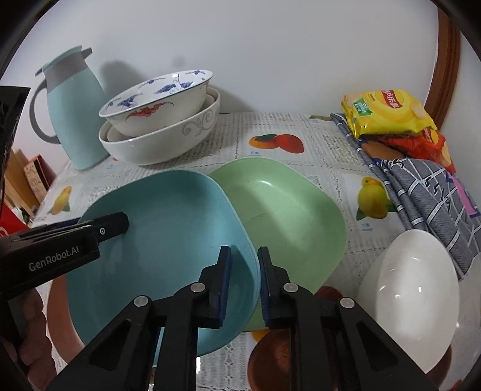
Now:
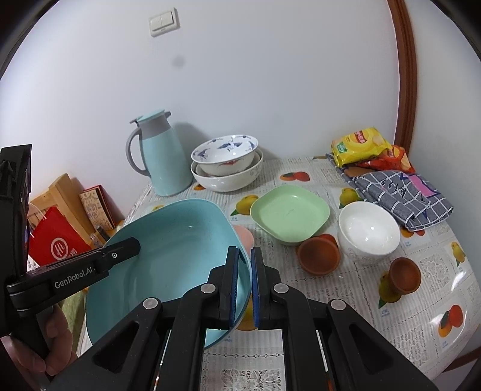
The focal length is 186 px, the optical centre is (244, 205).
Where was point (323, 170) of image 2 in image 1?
[327, 137]
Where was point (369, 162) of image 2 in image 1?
[398, 140]
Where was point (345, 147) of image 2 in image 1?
[368, 107]
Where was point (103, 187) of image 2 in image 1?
[42, 158]
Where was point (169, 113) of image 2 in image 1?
[89, 50]
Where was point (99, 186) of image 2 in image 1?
[38, 157]
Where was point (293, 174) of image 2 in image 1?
[274, 137]
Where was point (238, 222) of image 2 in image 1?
hidden
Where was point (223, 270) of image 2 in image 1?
on the gripper
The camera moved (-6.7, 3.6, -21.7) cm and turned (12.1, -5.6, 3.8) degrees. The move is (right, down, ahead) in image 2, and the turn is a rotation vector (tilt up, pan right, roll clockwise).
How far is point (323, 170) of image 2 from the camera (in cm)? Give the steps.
In image 1: (327, 137)
Lens distortion: too large to triangulate
Depth by eye ≈ 50.3 cm
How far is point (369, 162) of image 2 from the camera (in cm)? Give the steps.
In image 1: (398, 140)
Lens distortion: too large to triangulate
Depth by eye ≈ 44.9 cm
